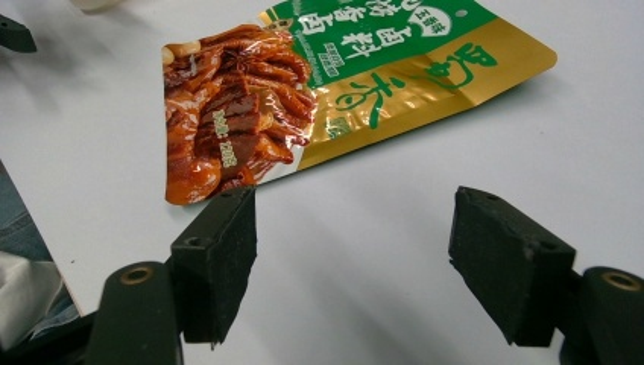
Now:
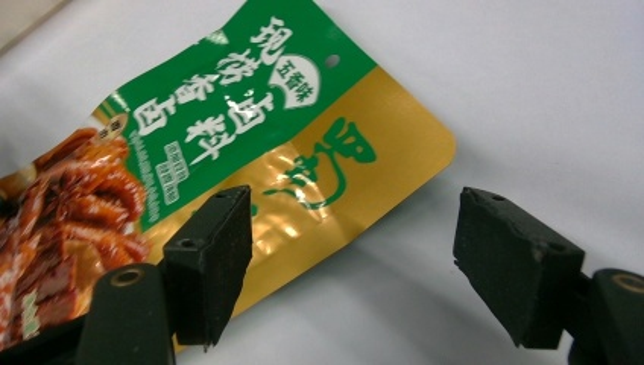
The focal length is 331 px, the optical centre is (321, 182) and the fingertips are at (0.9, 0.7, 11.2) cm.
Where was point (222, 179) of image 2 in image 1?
[372, 68]
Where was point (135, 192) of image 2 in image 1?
[303, 66]
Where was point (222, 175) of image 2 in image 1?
[372, 66]
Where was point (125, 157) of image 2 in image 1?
[291, 44]
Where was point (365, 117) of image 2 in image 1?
[488, 43]
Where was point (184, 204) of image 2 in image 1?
[344, 78]
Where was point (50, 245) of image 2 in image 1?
[234, 85]
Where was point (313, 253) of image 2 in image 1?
[450, 108]
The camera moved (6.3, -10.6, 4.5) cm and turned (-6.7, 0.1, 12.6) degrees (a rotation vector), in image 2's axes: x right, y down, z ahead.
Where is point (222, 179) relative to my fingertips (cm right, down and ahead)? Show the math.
Same point in image 1: (372, 68)
Lens distortion: small
Corrected for the turn = (372, 68) rotated by (6.7, -0.1, -12.6) degrees = (342, 14)
Parallax in y = 14 − 179 = -165 px
Pixels from centre = 14 − 182 = -168 px
Depth = (focal length × move down − pixels from centre × move ahead) ÷ parallax = (331 × (-10.6) − (-168) × 4.5) ÷ (-165) = (-3508.6 − (-756)) ÷ (-165) = -2752.6 ÷ (-165) = 16.7 cm
Right of the camera = (x − centre x) × depth ÷ focal length = (222 − 321) × 16.7 ÷ 331 = -5.0 cm
Down from the camera = (y − centre y) × depth ÷ focal length = (179 − 182) × 16.7 ÷ 331 = -0.2 cm
From the fingertips = (right, down, depth) − fingertips = (-5.0, -0.2, 16.7) − (0.9, 0.7, 11.2) = (-5.9, -0.9, 5.5) cm
If I closed now, would that point be between the fingertips? no
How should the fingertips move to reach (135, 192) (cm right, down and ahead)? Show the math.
Same point in image 1: (303, 66)
Lens distortion: small
Corrected for the turn = (303, 66) rotated by (6.7, -0.1, -12.6) degrees = (271, 28)
Parallax in y = 28 − 192 = -164 px
Pixels from centre = 28 − 182 = -154 px
Depth = (focal length × move down − pixels from centre × move ahead) ÷ parallax = (331 × (-10.6) − (-154) × 4.5) ÷ (-164) = (-3508.6 − (-693)) ÷ (-164) = -2815.6 ÷ (-164) = 17.2 cm
Right of the camera = (x − centre x) × depth ÷ focal length = (135 − 321) × 17.2 ÷ 331 = -9.7 cm
Down from the camera = (y − centre y) × depth ÷ focal length = (192 − 182) × 17.2 ÷ 331 = 0.5 cm
From the fingertips = (right, down, depth) − fingertips = (-9.7, 0.5, 17.2) − (0.9, 0.7, 11.2) = (-10.6, -0.2, 6.0) cm
If I closed now, would that point be between the fingertips? no
